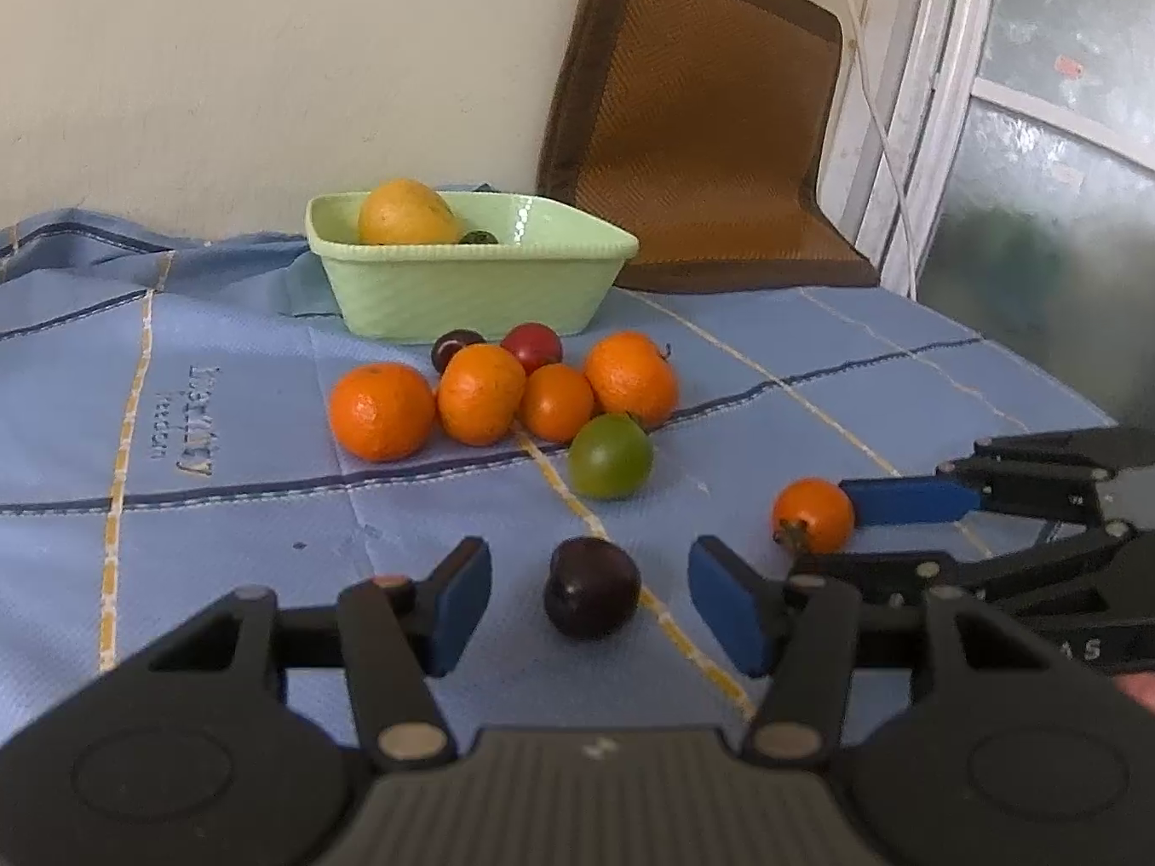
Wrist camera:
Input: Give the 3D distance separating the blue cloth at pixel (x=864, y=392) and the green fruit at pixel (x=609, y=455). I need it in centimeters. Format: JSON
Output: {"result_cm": 20.6}
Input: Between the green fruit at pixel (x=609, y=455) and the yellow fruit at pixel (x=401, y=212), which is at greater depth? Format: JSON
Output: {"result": "yellow fruit"}
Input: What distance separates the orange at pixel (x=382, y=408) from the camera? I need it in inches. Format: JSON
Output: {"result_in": 8.3}
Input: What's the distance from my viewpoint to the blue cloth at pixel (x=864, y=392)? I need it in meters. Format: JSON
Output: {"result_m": 0.352}
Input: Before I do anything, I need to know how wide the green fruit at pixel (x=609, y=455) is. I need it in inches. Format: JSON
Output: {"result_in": 1.2}
